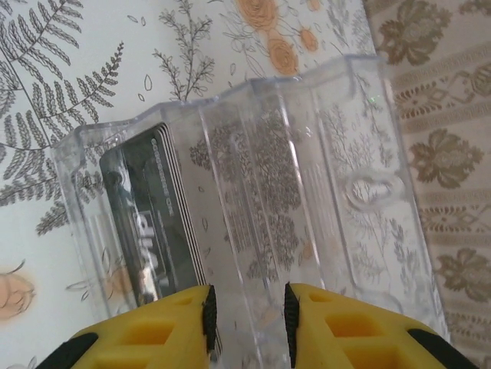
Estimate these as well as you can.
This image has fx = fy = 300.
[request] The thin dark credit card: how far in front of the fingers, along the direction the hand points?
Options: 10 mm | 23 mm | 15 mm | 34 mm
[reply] 34 mm
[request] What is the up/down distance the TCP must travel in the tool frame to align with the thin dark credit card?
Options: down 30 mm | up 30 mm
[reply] up 30 mm
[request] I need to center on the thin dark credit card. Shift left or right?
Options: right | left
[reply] left
